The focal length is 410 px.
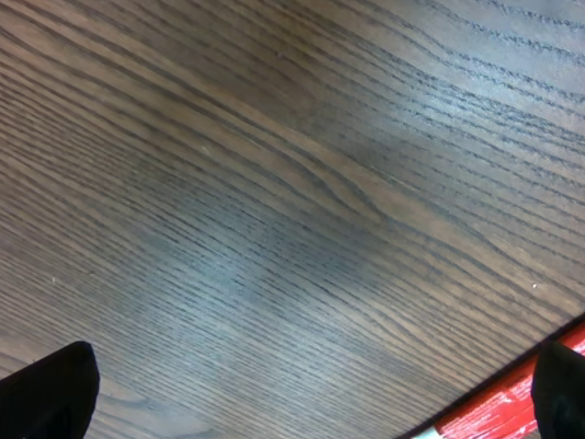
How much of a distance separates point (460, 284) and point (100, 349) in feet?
0.581

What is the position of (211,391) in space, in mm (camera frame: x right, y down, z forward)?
(-42, 88, 213)

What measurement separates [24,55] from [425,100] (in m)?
0.155

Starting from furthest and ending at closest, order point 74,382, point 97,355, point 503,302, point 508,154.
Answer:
point 97,355 > point 503,302 > point 508,154 > point 74,382

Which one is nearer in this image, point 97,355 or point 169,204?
point 169,204

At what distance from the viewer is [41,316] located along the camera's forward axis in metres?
0.208

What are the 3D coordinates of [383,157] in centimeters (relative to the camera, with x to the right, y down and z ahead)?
(3.6, -2.4, 16.0)

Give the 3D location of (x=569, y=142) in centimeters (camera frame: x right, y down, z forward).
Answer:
(10.4, -2.9, 14.9)

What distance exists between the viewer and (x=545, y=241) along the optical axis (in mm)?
164

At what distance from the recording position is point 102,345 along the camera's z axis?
210 mm

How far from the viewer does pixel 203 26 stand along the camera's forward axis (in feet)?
0.496

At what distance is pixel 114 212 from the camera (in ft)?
0.599

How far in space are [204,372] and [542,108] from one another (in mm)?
190

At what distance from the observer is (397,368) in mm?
194

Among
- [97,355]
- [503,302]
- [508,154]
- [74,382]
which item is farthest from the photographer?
[97,355]

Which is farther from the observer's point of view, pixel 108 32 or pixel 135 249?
pixel 135 249

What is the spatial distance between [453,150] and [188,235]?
0.115 m

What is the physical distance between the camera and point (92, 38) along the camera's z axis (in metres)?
0.158

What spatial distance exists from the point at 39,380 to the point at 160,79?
4.60 inches

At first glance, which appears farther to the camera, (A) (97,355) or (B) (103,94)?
(A) (97,355)

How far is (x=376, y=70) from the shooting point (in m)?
0.149

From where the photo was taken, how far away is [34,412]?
7.7 cm

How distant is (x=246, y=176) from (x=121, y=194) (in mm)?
56
